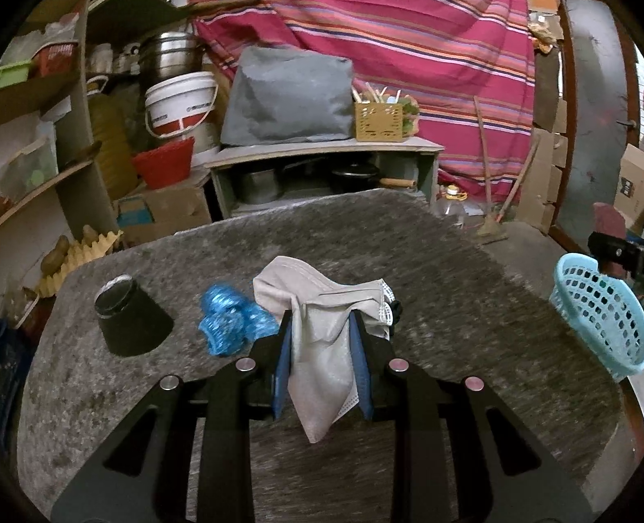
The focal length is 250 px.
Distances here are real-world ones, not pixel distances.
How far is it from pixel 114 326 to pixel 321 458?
21.7 cm

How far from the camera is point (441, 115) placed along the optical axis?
1.007m

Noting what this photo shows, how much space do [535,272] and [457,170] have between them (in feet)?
2.298

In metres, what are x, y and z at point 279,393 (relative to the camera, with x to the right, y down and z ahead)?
(-0.013, 0.042, 0.072)

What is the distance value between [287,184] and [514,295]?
866 mm

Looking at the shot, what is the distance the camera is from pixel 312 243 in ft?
1.181

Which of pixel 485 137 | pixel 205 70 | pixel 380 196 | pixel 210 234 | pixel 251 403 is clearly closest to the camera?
pixel 251 403

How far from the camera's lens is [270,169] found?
0.825 metres

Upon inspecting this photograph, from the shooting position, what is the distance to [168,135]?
72.0 cm

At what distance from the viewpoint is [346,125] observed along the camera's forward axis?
74.0cm

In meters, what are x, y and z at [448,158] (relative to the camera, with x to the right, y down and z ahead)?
(0.671, -0.537, 1.137)

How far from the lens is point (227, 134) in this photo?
0.829 metres

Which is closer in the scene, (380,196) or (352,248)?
(352,248)

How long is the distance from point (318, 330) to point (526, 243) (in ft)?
5.355

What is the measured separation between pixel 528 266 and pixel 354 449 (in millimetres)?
1385

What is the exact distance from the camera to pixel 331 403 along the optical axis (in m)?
0.117

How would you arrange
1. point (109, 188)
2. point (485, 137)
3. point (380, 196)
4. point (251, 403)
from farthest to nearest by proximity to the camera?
point (485, 137), point (109, 188), point (380, 196), point (251, 403)

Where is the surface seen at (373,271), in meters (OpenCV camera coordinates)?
(0.062, 0.012, 0.299)

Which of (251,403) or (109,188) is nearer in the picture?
(251,403)

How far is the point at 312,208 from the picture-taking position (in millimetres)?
438

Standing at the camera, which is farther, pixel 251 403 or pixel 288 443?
pixel 288 443

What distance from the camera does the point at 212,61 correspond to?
31.12 inches

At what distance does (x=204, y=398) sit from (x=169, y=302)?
0.261 metres
